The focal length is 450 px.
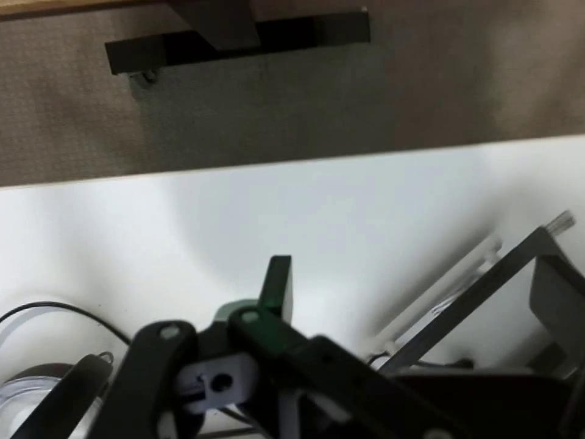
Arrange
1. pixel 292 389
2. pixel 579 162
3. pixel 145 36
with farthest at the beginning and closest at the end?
pixel 145 36, pixel 579 162, pixel 292 389

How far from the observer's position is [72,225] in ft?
1.660

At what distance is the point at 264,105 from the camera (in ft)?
4.191

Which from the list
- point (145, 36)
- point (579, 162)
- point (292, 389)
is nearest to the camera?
point (292, 389)

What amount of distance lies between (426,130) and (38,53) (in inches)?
42.64

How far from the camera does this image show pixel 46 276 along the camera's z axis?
1.702 feet

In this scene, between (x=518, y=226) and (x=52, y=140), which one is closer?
(x=518, y=226)

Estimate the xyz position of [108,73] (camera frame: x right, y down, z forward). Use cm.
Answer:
(-49.8, -39.9, 127.0)

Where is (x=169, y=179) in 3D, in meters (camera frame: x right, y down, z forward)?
(-0.132, -0.043, 0.496)

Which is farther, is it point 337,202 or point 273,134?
point 273,134

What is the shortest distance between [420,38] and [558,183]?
34.38 inches

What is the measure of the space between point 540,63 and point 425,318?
42.13 inches

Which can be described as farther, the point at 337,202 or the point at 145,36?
the point at 145,36

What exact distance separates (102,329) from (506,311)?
0.476 meters

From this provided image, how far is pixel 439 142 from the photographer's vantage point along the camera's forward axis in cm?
128.3

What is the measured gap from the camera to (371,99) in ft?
4.154

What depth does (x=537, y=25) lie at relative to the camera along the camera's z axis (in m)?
1.217

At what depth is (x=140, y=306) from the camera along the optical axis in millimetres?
526

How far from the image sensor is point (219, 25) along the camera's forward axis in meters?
0.789

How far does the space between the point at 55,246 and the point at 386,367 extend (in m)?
0.389

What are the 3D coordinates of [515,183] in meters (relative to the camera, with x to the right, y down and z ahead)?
(0.257, -0.041, 0.495)

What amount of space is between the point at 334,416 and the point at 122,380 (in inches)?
1.78

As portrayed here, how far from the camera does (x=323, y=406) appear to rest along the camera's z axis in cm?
8.3
